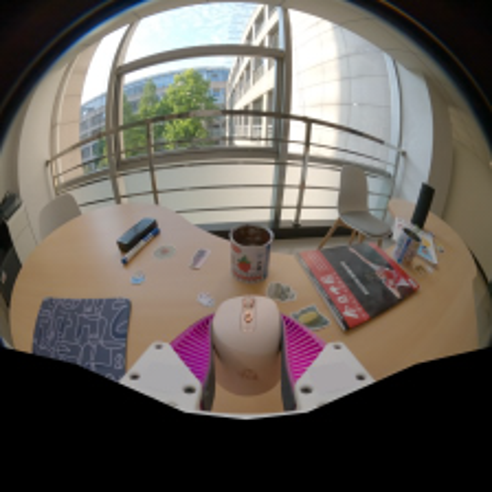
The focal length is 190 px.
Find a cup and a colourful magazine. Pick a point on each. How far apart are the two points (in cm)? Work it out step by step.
Cup: at (242, 247), depth ≈ 31.1 cm
Colourful magazine: at (359, 282), depth ≈ 34.5 cm
Offset across the image ≈ 25.1 cm
Depth offset = 34.5 − 31.1 = 3.4 cm
Distance = √(offset across the image² + depth offset²) = √(25.1² + 3.4²) = 25.3 cm
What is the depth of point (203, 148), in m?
1.44
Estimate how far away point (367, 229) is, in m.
1.14
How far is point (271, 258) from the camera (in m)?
0.42
